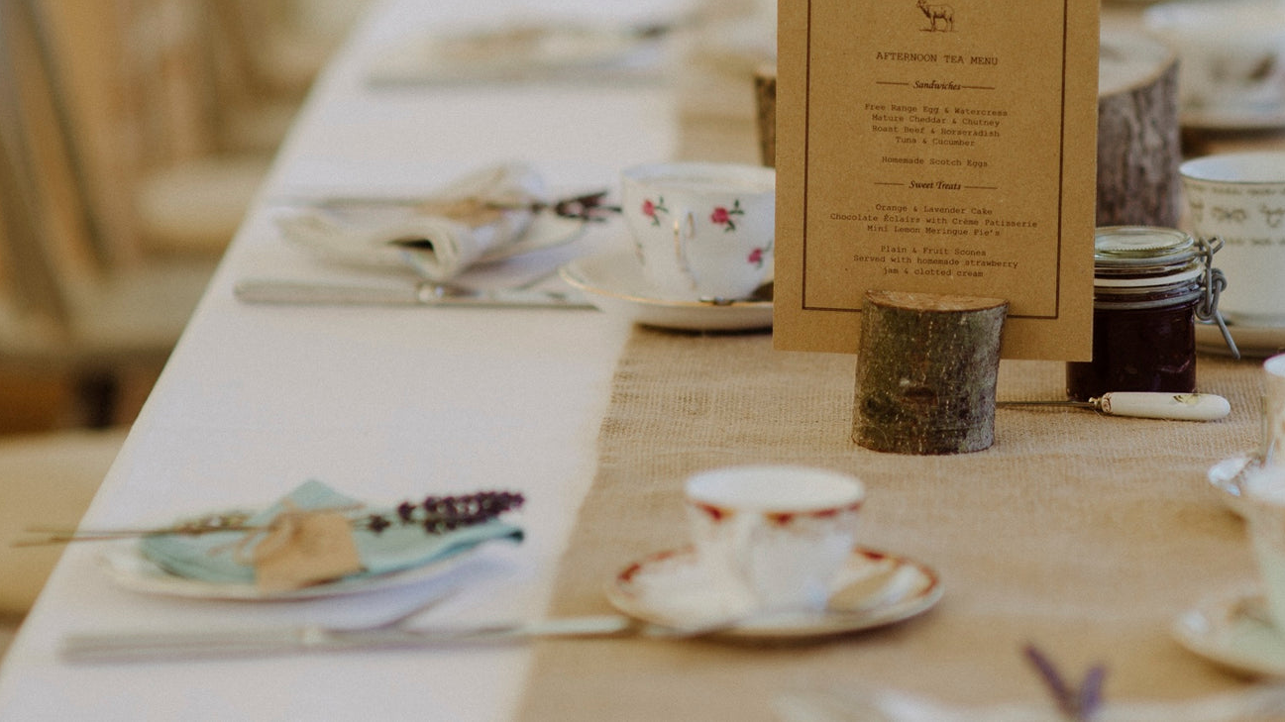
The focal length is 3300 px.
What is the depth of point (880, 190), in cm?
159.3
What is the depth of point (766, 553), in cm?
129.9
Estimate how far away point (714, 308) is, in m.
1.83
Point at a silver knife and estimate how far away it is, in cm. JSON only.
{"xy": [334, 640], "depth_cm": 134.0}
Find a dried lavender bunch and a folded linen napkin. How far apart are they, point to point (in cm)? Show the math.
Dried lavender bunch: pixel (376, 521), depth ≈ 142.1 cm
Folded linen napkin: pixel (315, 494), depth ≈ 147.5 cm
Gap in the image plane ≈ 3.8 cm
Depth gap = 147.5 − 142.1 = 5.4 cm
Distance = √(gap in the image plane² + depth gap²) = √(3.8² + 5.4²) = 6.6 cm
